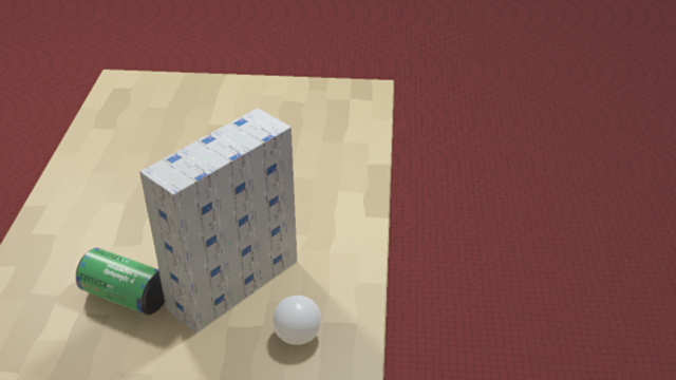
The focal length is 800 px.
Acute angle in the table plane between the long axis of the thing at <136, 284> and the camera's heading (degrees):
65 degrees
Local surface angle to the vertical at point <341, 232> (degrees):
90 degrees
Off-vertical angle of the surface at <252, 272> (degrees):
0 degrees
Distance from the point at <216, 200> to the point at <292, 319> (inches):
7 in
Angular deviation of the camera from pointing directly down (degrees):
51 degrees
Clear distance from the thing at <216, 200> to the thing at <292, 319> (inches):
3 in
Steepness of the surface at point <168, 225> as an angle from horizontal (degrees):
90 degrees
